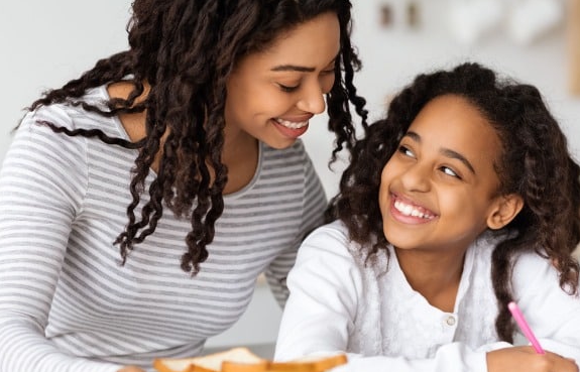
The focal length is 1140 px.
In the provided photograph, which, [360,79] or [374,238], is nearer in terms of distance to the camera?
[374,238]

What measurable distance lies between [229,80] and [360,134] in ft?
5.73

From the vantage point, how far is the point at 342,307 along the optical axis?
155 cm

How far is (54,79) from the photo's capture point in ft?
9.60

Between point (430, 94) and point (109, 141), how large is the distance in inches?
20.5

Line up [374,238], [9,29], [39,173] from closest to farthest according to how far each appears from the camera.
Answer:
1. [39,173]
2. [374,238]
3. [9,29]

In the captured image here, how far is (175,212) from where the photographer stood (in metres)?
1.51

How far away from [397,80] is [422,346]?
1.66 meters

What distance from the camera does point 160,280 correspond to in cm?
157

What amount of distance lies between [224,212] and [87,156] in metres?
0.25

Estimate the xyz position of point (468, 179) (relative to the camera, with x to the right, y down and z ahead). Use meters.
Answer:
(0.25, -0.01, 1.62)

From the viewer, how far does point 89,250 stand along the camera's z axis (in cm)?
152

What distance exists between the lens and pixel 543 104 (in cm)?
170

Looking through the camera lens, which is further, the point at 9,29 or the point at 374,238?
the point at 9,29

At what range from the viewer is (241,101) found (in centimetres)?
148

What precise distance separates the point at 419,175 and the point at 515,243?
221 millimetres

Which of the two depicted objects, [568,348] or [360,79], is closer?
[568,348]

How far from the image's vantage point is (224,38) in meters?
1.41

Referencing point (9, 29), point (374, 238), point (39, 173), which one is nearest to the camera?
point (39, 173)

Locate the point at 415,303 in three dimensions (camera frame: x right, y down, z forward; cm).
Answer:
(18, 17, 164)

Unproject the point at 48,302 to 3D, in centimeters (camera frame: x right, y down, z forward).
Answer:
(-29, 14, 136)

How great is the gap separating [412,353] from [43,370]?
2.09ft

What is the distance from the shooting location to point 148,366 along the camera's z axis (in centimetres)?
163
